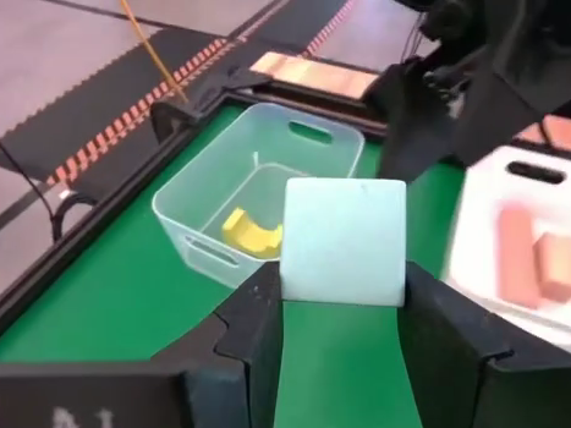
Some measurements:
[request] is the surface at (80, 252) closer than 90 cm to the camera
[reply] Yes
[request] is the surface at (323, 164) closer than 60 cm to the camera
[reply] Yes
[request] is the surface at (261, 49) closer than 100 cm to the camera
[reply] No
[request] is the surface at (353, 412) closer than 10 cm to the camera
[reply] No
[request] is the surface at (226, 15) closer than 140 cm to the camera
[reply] No
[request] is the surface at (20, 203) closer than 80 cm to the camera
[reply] No
